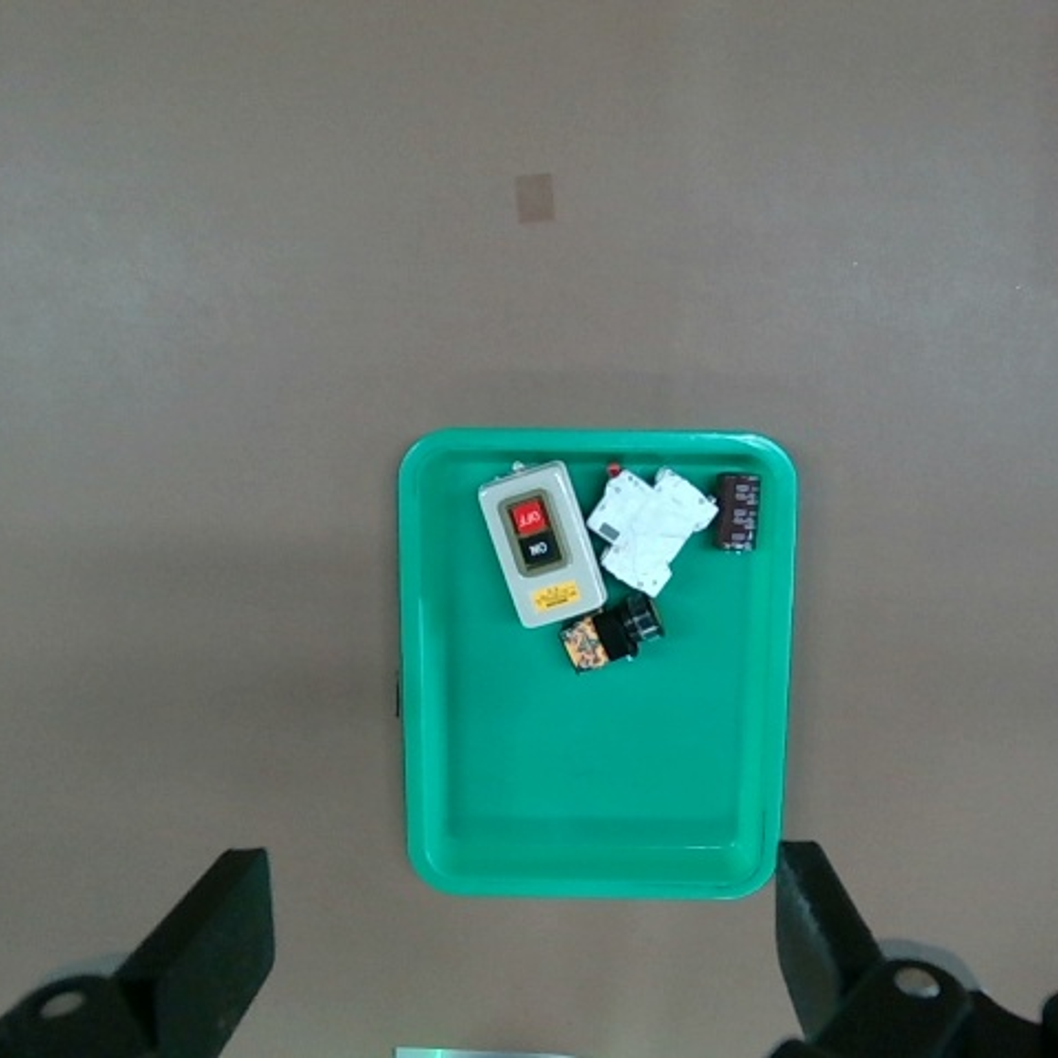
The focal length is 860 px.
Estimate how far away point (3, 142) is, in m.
0.554
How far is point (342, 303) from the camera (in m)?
0.567
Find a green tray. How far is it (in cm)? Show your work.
Position in the image: (622, 781)
Endpoints: (591, 896), (599, 431)
Size in pixels = √((599 − 591)² + (896 − 431)²) = 465 px
True size ≈ 32.9 cm
Distance from the camera = focal length × true size / size in pixels = 860 × 32.9 / 465 = 60.8 cm
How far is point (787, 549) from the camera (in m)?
0.567
